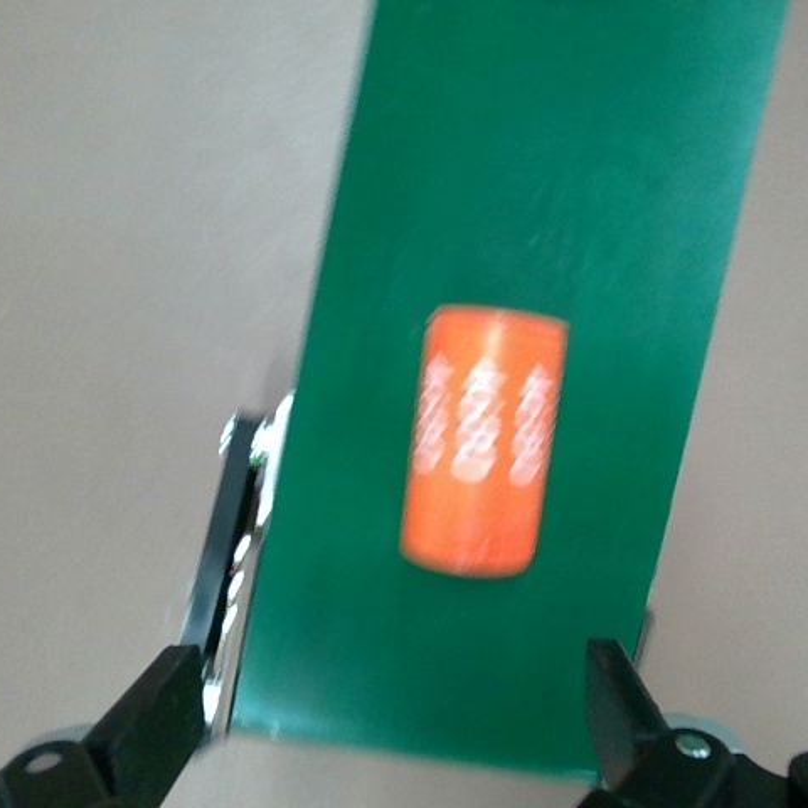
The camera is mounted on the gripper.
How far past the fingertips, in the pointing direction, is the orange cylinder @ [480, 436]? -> 6.8 cm
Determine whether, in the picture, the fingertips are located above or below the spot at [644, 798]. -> Above
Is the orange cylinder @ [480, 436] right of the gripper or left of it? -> Right
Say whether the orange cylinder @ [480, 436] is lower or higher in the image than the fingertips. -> Higher
